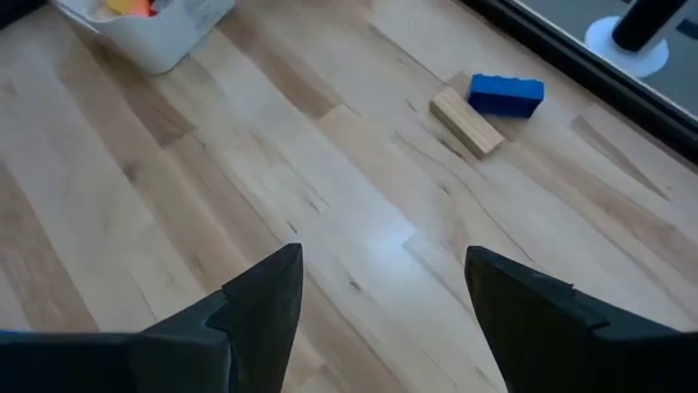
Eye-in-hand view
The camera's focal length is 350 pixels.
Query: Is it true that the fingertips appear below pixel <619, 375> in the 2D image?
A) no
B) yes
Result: A
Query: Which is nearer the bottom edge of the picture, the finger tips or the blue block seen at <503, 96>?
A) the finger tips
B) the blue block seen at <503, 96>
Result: A
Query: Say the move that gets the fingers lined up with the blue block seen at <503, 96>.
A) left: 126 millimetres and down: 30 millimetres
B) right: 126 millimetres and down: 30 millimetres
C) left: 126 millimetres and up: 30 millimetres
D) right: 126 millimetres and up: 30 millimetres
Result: D
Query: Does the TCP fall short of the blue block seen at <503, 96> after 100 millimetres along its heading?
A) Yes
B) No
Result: A
